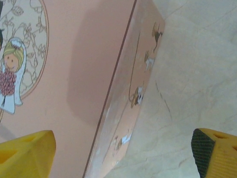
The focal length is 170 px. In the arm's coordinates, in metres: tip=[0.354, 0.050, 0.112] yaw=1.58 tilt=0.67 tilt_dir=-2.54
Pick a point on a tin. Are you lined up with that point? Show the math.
Tin: pixel (71, 57)
Going straight down, the gripper lands at: (160, 114)
Error right in the image: about -0.045 m
Error up in the image: about 0.051 m
Image right, in the arm's axes = (cos(yaw), sin(yaw)) = (cos(1.58), sin(1.58)) = (-0.009, 1.000)
Image up, in the arm's axes = (-sin(yaw), cos(yaw)) = (-1.000, -0.009)
Move = error right * image right + error up * image up = -0.045 * (-0.009, 1.000) + 0.051 * (-1.000, -0.009) = (-0.051, -0.045) m
Goal = tip + move = (0.354, 0.050) + (-0.051, -0.045) = (0.303, 0.005) m
Distance to move = sqrt((-0.051)^2 + (-0.045)^2) = 0.068 m
Lined up (within 0.02 m)? 0.068 >= 0.02, so no
